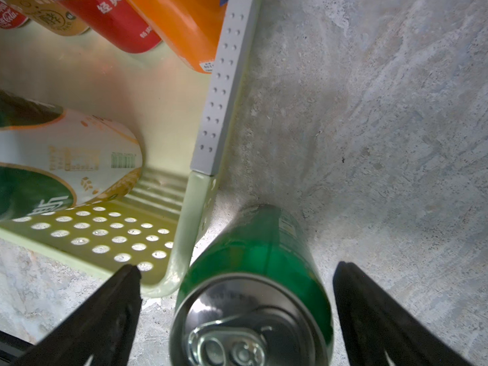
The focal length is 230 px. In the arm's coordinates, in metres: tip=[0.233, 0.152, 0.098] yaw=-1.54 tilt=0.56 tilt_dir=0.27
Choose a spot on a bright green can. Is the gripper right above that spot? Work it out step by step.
Bright green can: pixel (256, 247)
Where the gripper would land: (245, 312)
Gap right in the image: about 0.005 m
Gap up in the image: about 0.027 m
Image right, in the arm's axes = (cos(yaw), sin(yaw)) = (cos(-1.54), sin(-1.54)) = (0.031, -1.000)
Image up, in the arm's axes = (-sin(yaw), cos(yaw)) = (1.000, 0.031)
Move = gap right * image right + gap up * image up = 0.005 * (0.031, -1.000) + 0.027 * (1.000, 0.031) = (0.027, -0.004) m
Goal = tip + move = (0.233, 0.152) + (0.027, -0.004) = (0.260, 0.148) m
Distance to move = sqrt(0.027^2 + (-0.004)^2) = 0.027 m
Lined up (within 0.02 m)? 0.027 >= 0.02, so no
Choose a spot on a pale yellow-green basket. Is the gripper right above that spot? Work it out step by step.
Pale yellow-green basket: pixel (221, 104)
Where the gripper would land: (245, 312)
Gap right in the image: about -0.012 m
Gap up in the image: about 0.088 m
Image right, in the arm's axes = (cos(yaw), sin(yaw)) = (cos(-1.54), sin(-1.54)) = (0.031, -1.000)
Image up, in the arm's axes = (-sin(yaw), cos(yaw)) = (1.000, 0.031)
Move = gap right * image right + gap up * image up = -0.012 * (0.031, -1.000) + 0.088 * (1.000, 0.031) = (0.088, 0.015) m
Goal = tip + move = (0.233, 0.152) + (0.088, 0.015) = (0.321, 0.167) m
Distance to move = sqrt(0.088^2 + 0.015^2) = 0.089 m
Lined up (within 0.02 m)? 0.089 >= 0.02, so no
